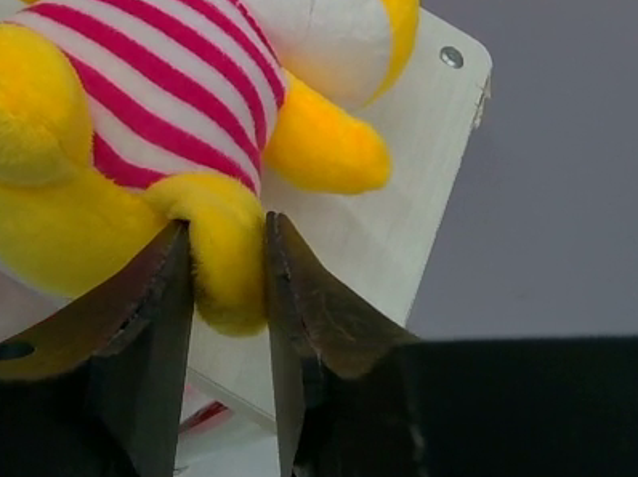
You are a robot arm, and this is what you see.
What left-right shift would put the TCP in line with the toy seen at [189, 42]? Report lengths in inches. Looks like 0.4 in left.
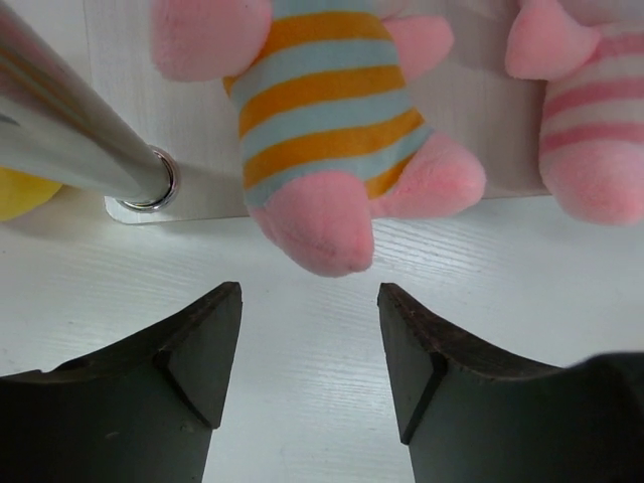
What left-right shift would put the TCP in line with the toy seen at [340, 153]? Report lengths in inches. Looks like 0.4 in right.
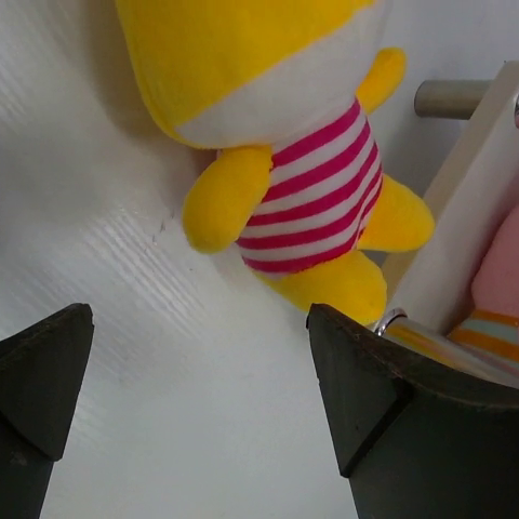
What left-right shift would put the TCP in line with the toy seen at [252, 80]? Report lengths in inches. Looks like 0.7 in right.
